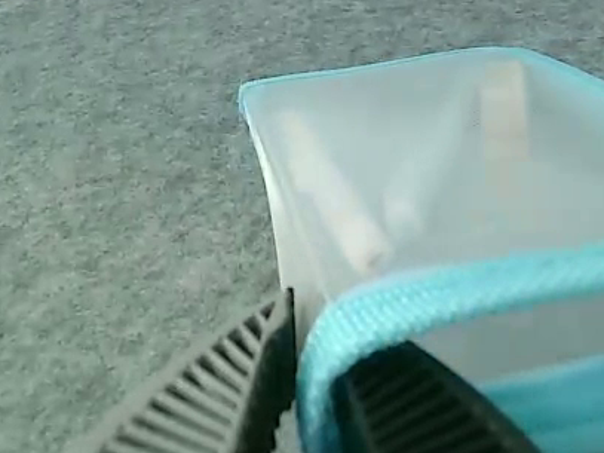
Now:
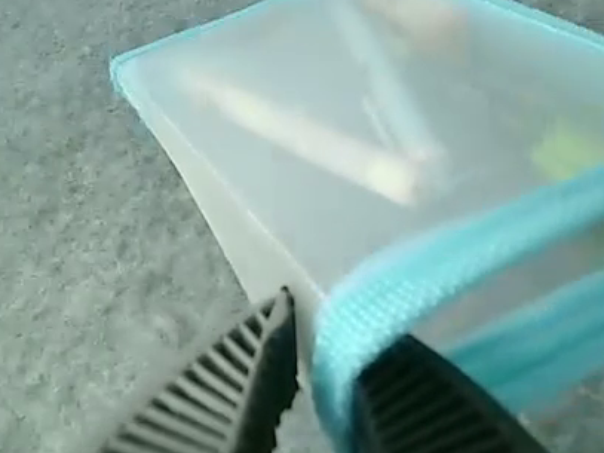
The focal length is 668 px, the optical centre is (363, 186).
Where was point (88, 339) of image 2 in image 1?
[195, 315]
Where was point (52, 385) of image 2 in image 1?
[149, 347]
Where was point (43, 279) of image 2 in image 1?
[165, 242]
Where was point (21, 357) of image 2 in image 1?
[124, 309]
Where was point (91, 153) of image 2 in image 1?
[241, 139]
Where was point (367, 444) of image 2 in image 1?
on the gripper
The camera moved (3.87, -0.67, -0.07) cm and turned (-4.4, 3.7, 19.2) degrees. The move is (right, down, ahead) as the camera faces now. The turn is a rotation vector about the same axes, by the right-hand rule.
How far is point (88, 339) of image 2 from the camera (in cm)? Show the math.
Same point in image 1: (195, 315)
Lens distortion: small
Corrected for the turn = (195, 315) rotated by (4.4, -3.7, -19.2) degrees = (196, 320)
Shift in x = 196 - 88 = 108 px
Pixels from centre = 196 - 363 = -167 px
Depth = (focal length · move right - pixels from centre · move ahead) / shift = (668 · 3.87 - (-167) · (-0.07)) / 108 = (2585.16 - 11.69) / 108 = 2573.47 / 108 = 23.8 cm
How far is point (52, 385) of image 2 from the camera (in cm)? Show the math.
Same point in image 1: (149, 347)
Lens distortion: small
Corrected for the turn = (149, 347) rotated by (4.4, -3.7, -19.2) degrees = (163, 365)
Shift in x = 163 - 52 = 111 px
Pixels from centre = 163 - 363 = -200 px
Depth = (focal length · move right - pixels from centre · move ahead) / shift = (668 · 3.87 - (-200) · (-0.07)) / 111 = (2585.16 - 14) / 111 = 2571.16 / 111 = 23.2 cm
